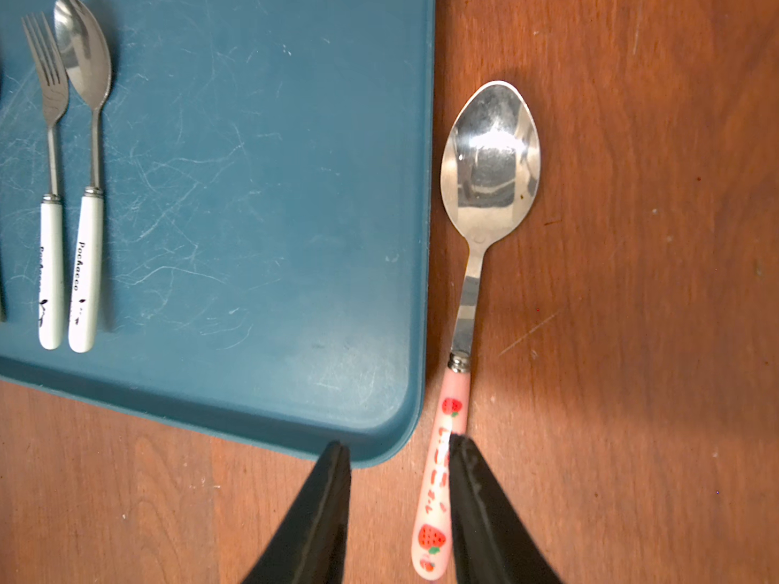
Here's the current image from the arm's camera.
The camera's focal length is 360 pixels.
Q1. How far in front of the tool tip does the blue tray at (261, 339) sit along the gripper's axis, ignoring sideways offset (metres)? Just the number.
A1. 0.072

Q2. fingers -> the fork at (51, 70): lateral, vertical, depth (metres)?
A2. 0.207 left, then 0.086 up, then 0.168 forward

Q3. The gripper must shift which way to line up with the blue tray at (261, 339), left or right?
A3. left

Q4. Do the fingers need to come up or go down in the wrist cam's view to aim at the spoon at (492, 150)?
A4. up

Q5. Could you tell me how far to the left or right the spoon at (492, 150) is from the fingers (metres)?
A5. 0.029 right

